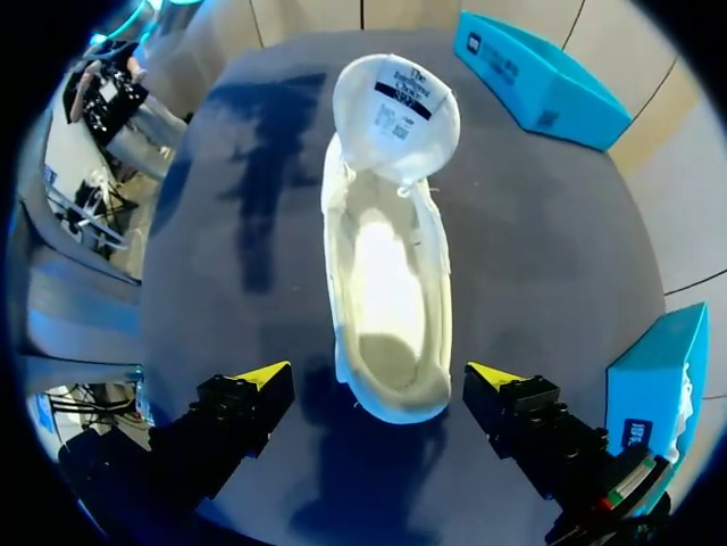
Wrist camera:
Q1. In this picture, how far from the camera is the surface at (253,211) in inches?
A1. about 9.8 in

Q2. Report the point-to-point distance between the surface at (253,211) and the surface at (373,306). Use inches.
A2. about 7.2 in

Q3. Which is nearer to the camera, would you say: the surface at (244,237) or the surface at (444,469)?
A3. the surface at (444,469)

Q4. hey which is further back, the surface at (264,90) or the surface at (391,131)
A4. the surface at (264,90)

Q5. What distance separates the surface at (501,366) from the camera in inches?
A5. about 8.2 in

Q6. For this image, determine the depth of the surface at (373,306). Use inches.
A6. about 8.0 in

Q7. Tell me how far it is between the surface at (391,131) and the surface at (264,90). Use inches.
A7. about 16.8 in

